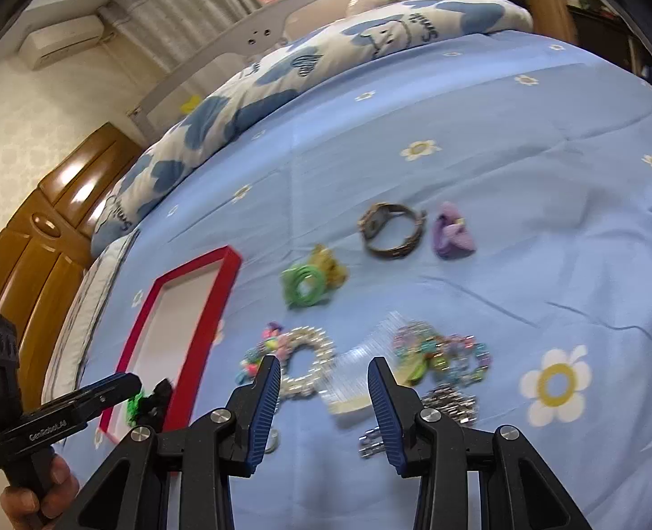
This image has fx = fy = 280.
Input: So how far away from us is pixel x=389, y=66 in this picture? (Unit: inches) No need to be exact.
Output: 24
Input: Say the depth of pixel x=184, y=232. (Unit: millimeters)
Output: 543
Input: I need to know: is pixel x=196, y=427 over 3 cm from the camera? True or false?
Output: true
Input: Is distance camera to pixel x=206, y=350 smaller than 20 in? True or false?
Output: true
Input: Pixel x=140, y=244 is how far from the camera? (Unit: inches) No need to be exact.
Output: 28
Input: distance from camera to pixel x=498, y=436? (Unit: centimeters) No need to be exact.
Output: 6
